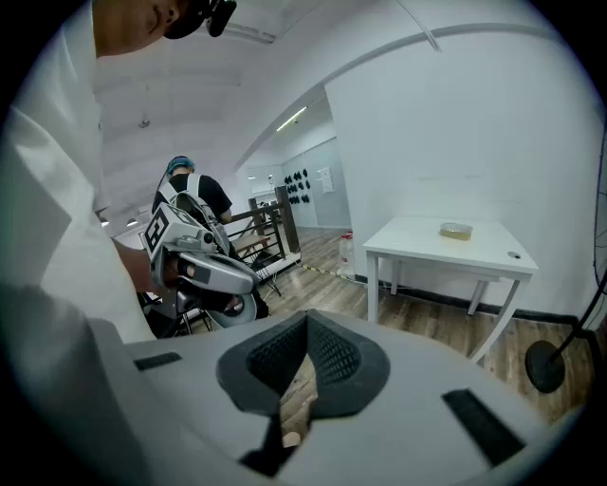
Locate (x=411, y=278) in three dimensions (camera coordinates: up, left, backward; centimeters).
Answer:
(-33.1, -94.1, -110.7)

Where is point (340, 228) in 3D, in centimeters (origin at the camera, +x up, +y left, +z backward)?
(32.0, -78.9, -332.4)

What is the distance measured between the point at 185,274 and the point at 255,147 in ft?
8.498

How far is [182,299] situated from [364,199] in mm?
1268

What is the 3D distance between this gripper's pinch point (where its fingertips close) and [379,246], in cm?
64.9

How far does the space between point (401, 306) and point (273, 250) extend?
1.926 m

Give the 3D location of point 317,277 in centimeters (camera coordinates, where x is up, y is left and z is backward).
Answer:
(-46.2, -13.8, -181.8)

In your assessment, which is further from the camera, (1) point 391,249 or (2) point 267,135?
(2) point 267,135

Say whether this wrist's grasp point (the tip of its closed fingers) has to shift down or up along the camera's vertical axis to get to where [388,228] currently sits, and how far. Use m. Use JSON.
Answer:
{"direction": "up", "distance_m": 0.140}

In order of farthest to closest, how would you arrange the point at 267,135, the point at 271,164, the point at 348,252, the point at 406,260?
the point at 271,164 → the point at 267,135 → the point at 348,252 → the point at 406,260

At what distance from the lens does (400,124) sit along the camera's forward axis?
0.719 m

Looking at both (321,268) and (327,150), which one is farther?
(327,150)

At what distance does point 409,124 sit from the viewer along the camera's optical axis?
68.1 cm

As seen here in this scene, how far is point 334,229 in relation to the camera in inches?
134.36

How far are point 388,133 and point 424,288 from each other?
1.300 m

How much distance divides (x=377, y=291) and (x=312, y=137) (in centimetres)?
331.2

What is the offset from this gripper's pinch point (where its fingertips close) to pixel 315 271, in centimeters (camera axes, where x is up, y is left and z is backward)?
(-36.2, -12.8, -184.6)

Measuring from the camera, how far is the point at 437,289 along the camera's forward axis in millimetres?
951

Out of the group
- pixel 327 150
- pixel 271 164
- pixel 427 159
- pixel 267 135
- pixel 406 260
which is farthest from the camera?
pixel 271 164

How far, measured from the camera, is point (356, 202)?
1.209 m

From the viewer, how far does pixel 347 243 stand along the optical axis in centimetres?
155.3

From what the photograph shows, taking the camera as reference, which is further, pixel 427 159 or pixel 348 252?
pixel 348 252

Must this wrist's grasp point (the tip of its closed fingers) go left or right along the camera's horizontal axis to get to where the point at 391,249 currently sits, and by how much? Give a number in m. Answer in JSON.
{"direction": "right", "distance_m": 0.385}

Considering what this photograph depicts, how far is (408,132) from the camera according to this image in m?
0.710

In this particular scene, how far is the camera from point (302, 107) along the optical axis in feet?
4.326

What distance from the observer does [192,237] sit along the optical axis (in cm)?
16.0

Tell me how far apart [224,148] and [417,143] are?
131.38 inches
